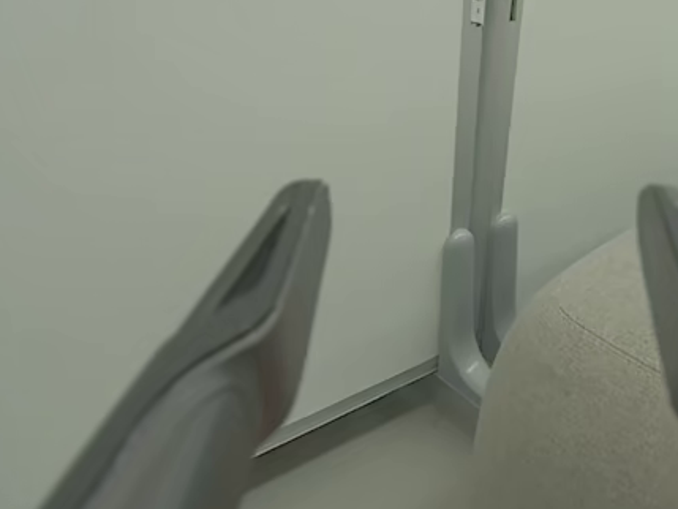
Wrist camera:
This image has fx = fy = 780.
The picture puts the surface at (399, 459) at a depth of 85.7 cm.
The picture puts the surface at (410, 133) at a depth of 73.7 cm.
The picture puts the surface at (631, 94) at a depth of 91.1 cm.
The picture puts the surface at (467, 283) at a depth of 84.9 cm.
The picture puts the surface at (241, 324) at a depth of 8.3 cm.
